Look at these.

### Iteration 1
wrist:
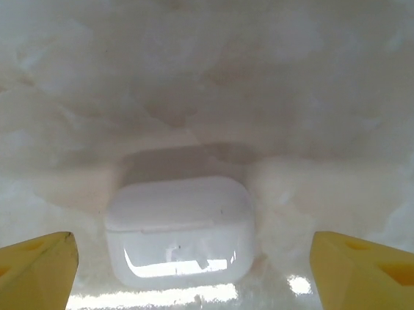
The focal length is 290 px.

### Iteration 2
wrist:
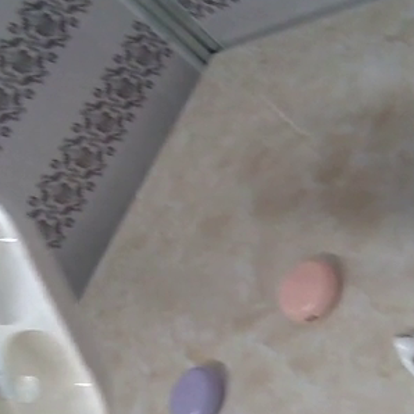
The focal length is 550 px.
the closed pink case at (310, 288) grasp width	4.8 cm.
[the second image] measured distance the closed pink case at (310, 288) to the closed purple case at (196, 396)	12.5 cm.
